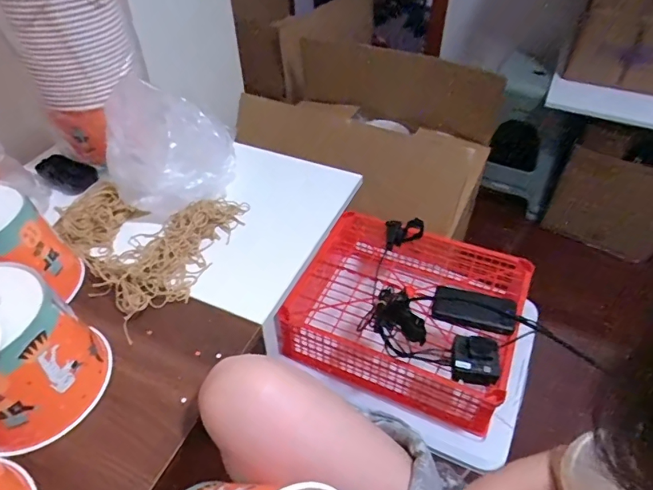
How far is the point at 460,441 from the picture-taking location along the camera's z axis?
912mm

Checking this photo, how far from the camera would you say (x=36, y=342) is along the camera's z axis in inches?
17.09

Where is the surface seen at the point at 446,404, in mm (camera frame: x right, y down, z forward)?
(237, 316, 903)

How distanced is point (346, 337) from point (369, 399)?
16.4cm

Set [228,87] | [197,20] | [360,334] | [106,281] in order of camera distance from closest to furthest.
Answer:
[106,281]
[360,334]
[197,20]
[228,87]

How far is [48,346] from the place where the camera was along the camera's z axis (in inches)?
17.53

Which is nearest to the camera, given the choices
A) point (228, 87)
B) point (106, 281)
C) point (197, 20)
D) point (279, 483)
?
point (279, 483)

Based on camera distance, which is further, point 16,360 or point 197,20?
point 197,20

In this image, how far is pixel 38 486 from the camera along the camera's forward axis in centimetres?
44.8

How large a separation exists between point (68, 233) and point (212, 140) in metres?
0.250

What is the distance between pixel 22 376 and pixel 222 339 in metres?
0.208

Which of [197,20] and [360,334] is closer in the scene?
[360,334]

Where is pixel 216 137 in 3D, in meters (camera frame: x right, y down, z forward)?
(-0.172, -0.168, 0.711)

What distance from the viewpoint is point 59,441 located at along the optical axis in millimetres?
475

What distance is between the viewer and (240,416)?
428 millimetres

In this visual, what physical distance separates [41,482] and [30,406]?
0.077 m

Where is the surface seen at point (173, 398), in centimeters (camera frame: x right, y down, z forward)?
(-17.3, 17.3, 51.6)

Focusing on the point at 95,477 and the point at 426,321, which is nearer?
the point at 95,477

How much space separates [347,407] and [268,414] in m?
0.091

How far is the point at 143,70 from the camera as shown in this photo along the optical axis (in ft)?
2.426

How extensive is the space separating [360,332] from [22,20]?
0.739 metres

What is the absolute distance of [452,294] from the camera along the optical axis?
37.70 inches

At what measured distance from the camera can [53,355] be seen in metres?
0.451
